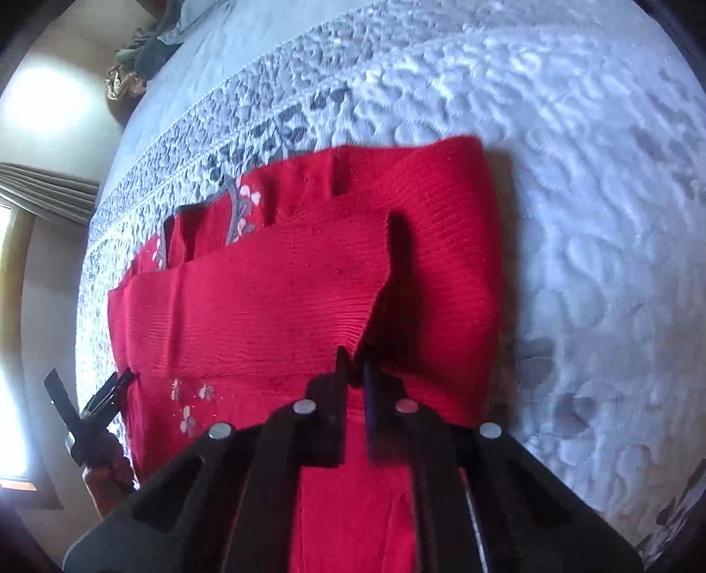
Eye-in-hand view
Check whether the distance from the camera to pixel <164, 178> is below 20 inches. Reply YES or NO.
YES.
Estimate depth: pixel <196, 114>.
12.6 inches.
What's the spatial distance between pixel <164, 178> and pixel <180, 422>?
13.7 inches.
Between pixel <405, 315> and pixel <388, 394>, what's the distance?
1.7 inches.
